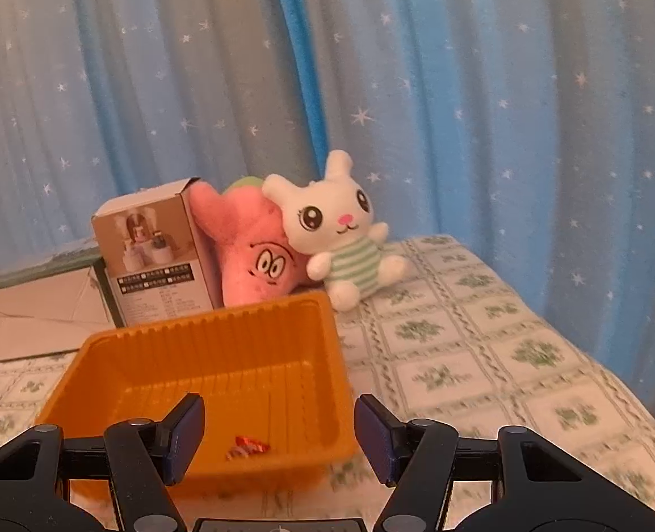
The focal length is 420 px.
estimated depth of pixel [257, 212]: 54 cm
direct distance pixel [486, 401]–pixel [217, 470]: 23 cm
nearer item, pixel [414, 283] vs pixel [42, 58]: pixel [414, 283]
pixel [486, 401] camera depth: 34 cm
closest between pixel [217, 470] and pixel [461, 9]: pixel [217, 470]
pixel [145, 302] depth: 54 cm
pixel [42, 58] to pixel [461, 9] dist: 85 cm
